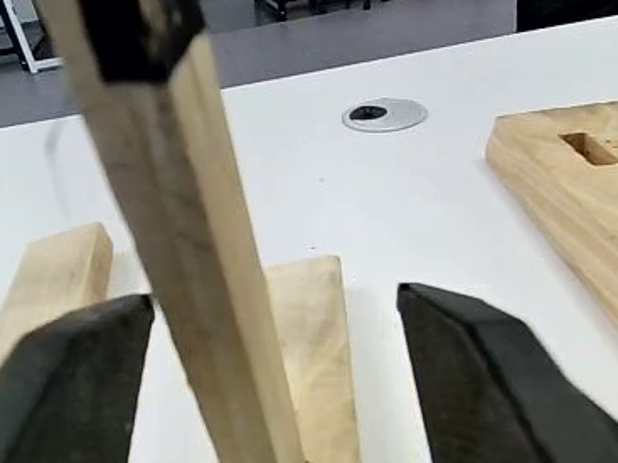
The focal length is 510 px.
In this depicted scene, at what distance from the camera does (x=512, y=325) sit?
2.93 inches

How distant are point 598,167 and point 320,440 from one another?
0.199 meters

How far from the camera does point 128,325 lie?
0.084 m

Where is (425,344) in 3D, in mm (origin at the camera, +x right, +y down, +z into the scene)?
(19, 19, 88)

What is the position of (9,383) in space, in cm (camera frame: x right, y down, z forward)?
(-3.7, 1.9, 5.8)

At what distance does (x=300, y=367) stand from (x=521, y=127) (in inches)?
8.21

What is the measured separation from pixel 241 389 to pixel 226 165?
33mm

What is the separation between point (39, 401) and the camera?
0.055 m

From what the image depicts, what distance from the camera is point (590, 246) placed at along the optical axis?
230 millimetres

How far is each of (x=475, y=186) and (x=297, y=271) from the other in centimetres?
15.0

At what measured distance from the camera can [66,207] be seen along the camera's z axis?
0.344m

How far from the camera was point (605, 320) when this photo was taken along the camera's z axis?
0.218 meters

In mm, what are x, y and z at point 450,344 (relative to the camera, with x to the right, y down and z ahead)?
(21, 17, 77)

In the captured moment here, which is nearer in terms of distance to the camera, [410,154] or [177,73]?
[177,73]

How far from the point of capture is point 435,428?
0.084m

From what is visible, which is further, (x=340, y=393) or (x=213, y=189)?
(x=340, y=393)

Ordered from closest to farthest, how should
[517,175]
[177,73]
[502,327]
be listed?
[177,73] → [502,327] → [517,175]

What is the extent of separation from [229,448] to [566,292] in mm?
197

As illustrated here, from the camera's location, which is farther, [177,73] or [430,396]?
[430,396]

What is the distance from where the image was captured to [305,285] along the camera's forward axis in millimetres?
208

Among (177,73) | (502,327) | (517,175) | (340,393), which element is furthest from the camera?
(517,175)

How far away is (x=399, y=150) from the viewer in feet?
1.200

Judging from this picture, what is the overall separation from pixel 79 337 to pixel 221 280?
0.081ft
